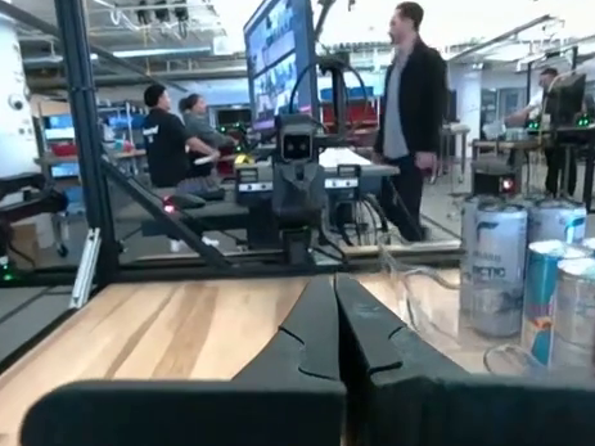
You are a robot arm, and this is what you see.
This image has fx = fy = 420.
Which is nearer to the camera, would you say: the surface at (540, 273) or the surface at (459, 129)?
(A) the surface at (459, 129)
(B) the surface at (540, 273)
(B) the surface at (540, 273)
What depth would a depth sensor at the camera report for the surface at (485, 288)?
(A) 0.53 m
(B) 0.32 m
(A) 0.53 m
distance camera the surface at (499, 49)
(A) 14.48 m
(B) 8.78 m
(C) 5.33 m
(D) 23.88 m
(C) 5.33 m
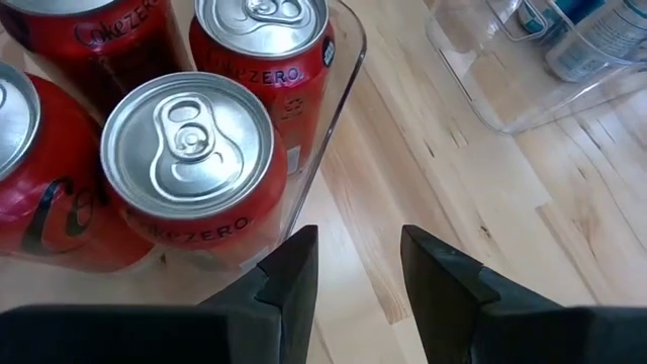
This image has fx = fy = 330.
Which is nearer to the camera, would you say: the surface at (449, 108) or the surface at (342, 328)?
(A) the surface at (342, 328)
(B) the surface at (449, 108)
(A) the surface at (342, 328)
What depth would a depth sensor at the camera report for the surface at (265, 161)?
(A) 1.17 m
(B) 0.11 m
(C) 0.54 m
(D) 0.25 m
(B) 0.11 m
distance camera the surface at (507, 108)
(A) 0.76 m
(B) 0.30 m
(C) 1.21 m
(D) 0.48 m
(B) 0.30 m
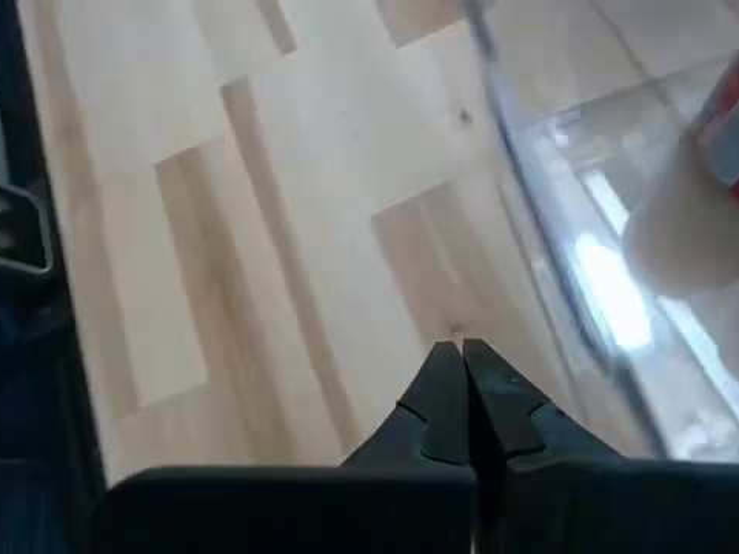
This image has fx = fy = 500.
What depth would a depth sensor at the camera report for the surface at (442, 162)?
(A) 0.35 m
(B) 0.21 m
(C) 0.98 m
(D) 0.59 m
(B) 0.21 m
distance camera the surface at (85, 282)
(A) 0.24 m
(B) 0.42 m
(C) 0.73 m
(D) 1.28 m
(A) 0.24 m
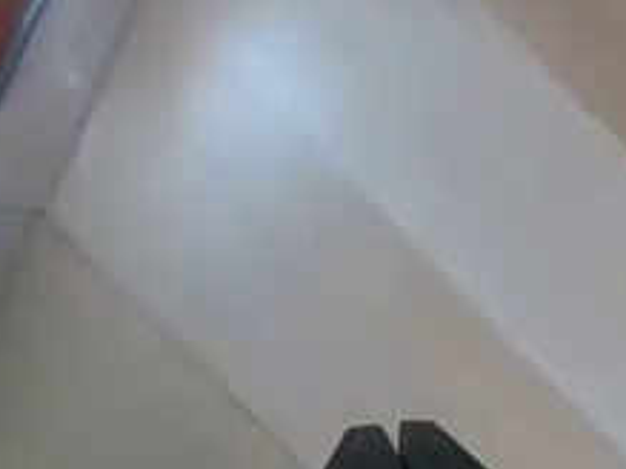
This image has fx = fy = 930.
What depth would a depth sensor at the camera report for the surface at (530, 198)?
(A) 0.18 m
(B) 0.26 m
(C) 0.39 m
(A) 0.18 m
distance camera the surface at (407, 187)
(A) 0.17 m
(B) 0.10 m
(A) 0.17 m
